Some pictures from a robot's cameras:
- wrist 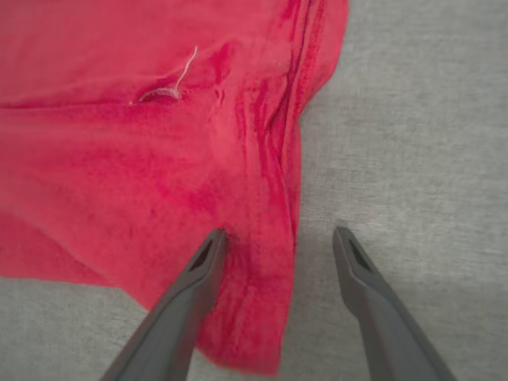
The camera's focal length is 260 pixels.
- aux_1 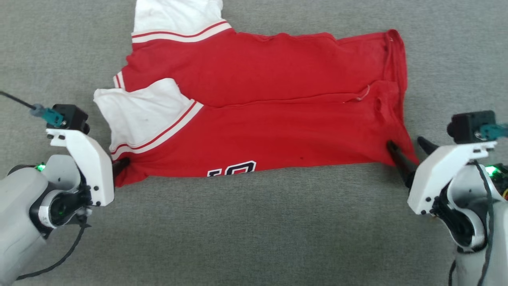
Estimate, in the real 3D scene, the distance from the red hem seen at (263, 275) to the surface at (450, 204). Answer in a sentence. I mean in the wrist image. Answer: The distance is about 3.2 inches.
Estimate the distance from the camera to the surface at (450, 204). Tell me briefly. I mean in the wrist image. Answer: Approximately 4.0 inches.
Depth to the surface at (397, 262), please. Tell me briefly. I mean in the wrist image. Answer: 4.0 inches from the camera.
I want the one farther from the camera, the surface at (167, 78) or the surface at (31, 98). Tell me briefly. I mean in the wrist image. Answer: the surface at (31, 98)
